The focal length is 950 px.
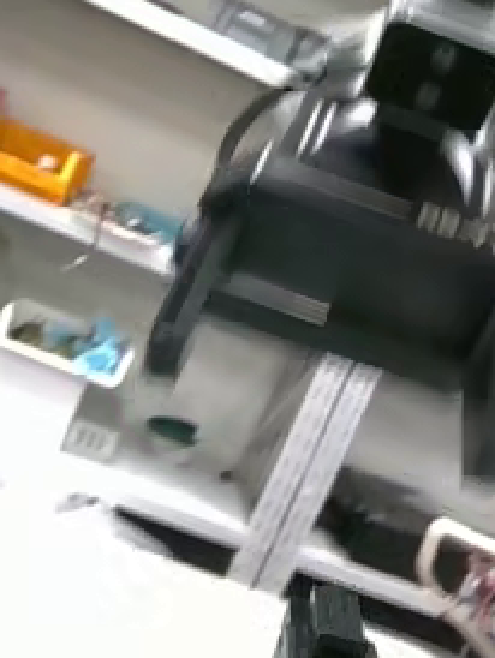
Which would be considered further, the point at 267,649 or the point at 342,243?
the point at 267,649

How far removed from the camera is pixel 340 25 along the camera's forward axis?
9.349ft

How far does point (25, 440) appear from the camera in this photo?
255.7 cm

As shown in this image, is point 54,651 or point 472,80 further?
point 54,651

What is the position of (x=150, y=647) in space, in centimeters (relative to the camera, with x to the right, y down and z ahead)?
(-8.0, 27.0, 81.5)

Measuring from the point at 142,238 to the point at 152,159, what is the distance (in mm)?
388

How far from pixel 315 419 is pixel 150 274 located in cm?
62.5

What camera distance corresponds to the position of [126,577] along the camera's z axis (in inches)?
36.25

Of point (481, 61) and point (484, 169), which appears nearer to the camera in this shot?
point (481, 61)

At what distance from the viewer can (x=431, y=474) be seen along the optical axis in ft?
10.14

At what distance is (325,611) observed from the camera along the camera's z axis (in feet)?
0.42

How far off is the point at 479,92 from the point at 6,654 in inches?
23.36

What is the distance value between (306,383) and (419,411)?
56.5cm

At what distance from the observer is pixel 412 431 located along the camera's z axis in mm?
3066

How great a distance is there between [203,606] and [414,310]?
66.7 centimetres

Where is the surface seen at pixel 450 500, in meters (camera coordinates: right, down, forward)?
(0.678, 0.574, 3.095)

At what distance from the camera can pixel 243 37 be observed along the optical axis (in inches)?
93.80

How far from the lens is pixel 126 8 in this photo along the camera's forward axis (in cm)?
233.0

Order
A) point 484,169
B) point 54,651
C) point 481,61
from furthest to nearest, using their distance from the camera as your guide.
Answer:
point 54,651
point 484,169
point 481,61

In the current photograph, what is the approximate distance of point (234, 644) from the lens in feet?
2.87

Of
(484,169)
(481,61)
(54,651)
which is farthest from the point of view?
(54,651)

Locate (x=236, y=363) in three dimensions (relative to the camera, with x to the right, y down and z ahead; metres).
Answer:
(-0.027, 0.108, 2.947)

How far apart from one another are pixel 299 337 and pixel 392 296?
0.04 meters
